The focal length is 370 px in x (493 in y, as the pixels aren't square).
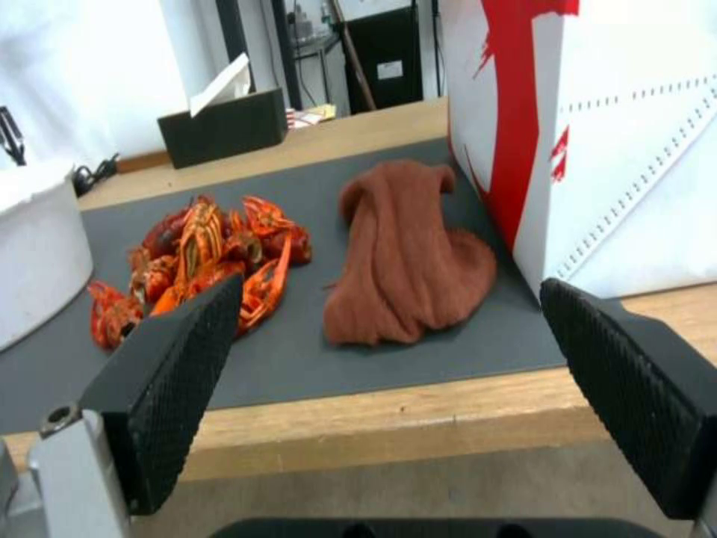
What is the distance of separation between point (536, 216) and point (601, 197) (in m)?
0.035

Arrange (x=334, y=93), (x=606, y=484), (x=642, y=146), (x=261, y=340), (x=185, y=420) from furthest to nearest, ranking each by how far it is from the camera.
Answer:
(x=334, y=93)
(x=606, y=484)
(x=261, y=340)
(x=642, y=146)
(x=185, y=420)

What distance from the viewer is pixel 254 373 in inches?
9.96

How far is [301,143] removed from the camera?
28.41 inches

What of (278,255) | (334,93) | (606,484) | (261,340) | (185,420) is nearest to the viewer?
(185,420)

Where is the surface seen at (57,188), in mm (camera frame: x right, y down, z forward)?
(-299, -60, 357)

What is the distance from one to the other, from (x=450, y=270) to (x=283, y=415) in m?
0.127

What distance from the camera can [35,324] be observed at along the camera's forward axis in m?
0.349

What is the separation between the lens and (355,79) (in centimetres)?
262.7

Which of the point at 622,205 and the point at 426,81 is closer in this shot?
the point at 622,205

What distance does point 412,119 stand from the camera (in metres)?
0.697

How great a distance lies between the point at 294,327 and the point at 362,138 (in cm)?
43.2

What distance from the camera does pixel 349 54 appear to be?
2.553 m

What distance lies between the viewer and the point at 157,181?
0.700 metres

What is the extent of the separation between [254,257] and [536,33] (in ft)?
0.846

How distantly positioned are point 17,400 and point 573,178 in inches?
16.15

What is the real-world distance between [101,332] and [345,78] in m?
2.592

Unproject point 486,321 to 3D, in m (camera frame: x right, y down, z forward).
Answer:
(0.086, 0.026, 0.247)

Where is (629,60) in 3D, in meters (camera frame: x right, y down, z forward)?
(0.140, -0.081, 0.187)

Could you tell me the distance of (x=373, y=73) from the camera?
266.3 cm

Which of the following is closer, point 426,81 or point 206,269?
point 206,269

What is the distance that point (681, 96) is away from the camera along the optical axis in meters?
0.197

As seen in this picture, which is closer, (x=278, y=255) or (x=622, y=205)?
(x=622, y=205)
